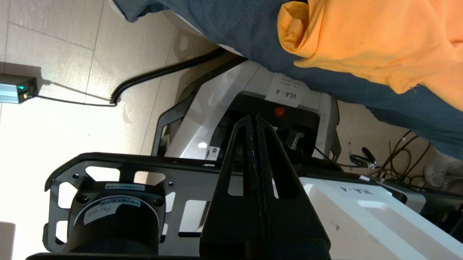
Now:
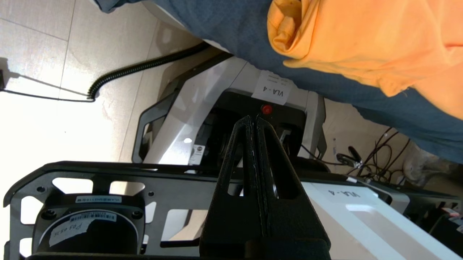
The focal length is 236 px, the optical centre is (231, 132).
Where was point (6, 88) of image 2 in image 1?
[39, 94]
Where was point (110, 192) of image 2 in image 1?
[135, 181]
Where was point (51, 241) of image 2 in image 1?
[85, 220]
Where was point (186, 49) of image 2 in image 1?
[202, 56]
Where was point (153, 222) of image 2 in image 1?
[173, 211]
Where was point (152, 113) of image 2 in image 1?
[169, 115]
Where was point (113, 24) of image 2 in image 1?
[134, 33]
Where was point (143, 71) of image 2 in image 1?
[161, 77]
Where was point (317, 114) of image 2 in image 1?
[331, 116]
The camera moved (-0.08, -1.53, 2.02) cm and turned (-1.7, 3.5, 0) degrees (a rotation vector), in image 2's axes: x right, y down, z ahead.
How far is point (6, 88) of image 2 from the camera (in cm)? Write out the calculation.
Same point in image 1: (39, 94)
Lens distortion: small
With the camera's turn undone = (39, 94) rotated by (1.7, -3.5, 0) degrees = (13, 84)
Disparity in x = 13 − 6 = 7 px, too small to triangulate
Depth by eye ≈ 68.7 cm
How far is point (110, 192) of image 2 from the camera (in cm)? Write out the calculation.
Same point in image 1: (135, 181)
Lens distortion: small
With the camera's turn undone = (135, 181) rotated by (1.7, -3.5, 0) degrees = (118, 175)
Disparity in y = 175 − 192 = -17 px
Pixels from centre = 175 − 132 = 43 px
Depth = (focal length × move down − pixels from centre × move ahead) ÷ disparity = (236 × (-1.53) − 43 × 2.02) ÷ (-17) = (-361.08 − 86.86) ÷ (-17) = -447.94 ÷ (-17) = 26.3 cm
